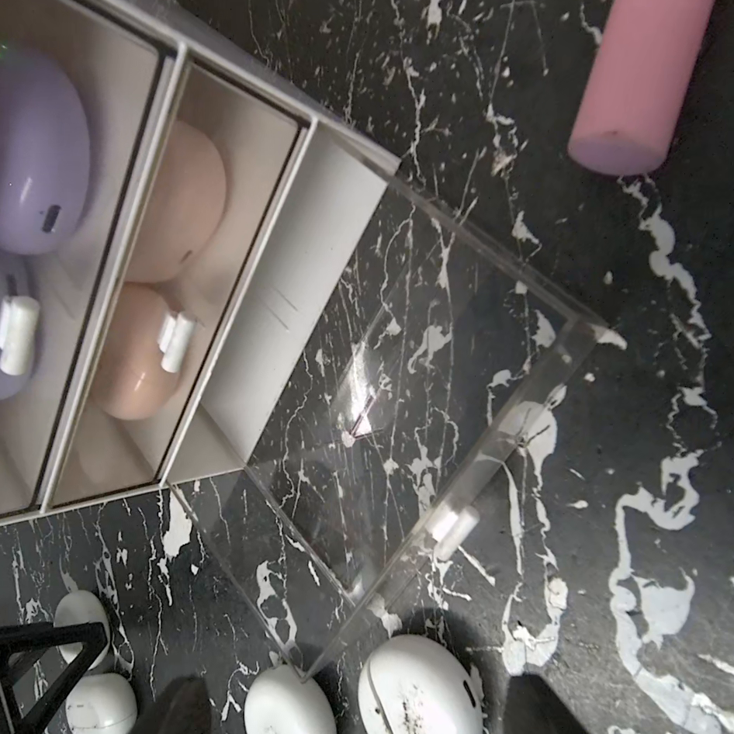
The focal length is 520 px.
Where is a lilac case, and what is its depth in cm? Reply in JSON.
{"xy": [25, 157], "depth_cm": 13.0}
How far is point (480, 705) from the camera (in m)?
0.190
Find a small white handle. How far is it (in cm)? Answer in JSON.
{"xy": [20, 309], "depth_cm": 13.9}
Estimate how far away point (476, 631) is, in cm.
19.6
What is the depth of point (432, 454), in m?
0.202
